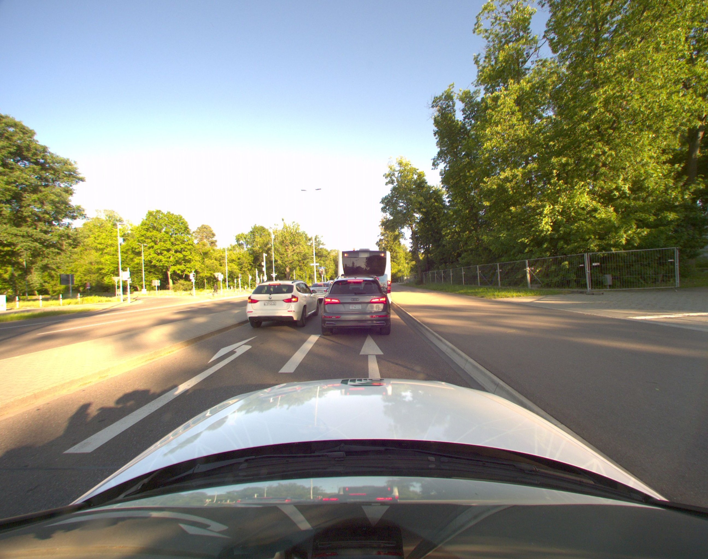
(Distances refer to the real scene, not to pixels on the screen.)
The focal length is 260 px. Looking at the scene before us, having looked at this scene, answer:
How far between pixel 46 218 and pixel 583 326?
4314 centimetres

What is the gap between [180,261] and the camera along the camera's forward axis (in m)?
74.0

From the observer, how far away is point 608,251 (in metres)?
12.6

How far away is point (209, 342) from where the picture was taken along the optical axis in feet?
21.9

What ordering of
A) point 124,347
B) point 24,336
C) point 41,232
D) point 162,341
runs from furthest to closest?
point 41,232 > point 24,336 > point 162,341 > point 124,347

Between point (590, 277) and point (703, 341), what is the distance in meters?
12.9

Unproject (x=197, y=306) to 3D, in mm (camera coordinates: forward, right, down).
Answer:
(17437, -10646, 1886)

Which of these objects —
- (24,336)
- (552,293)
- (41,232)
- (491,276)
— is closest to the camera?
(24,336)

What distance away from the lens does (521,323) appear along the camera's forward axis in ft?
23.0

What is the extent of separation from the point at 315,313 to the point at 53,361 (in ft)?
24.4

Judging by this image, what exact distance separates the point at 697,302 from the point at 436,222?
105 feet

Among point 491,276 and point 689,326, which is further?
point 491,276

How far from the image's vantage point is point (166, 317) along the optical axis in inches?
467

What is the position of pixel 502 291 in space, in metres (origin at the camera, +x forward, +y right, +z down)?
(16.04, 8.69, 0.81)

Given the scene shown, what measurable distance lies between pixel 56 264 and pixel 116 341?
32060mm

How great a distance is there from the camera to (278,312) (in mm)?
7896

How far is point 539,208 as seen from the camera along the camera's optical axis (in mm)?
18315

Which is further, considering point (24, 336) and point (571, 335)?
point (24, 336)

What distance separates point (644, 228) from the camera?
15.6 meters

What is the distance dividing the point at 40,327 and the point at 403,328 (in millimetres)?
13749

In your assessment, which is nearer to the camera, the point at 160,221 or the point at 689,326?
the point at 689,326

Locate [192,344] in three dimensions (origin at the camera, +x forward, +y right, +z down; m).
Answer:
(6.54, -4.10, 1.61)

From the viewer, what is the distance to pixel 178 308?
56.7 feet
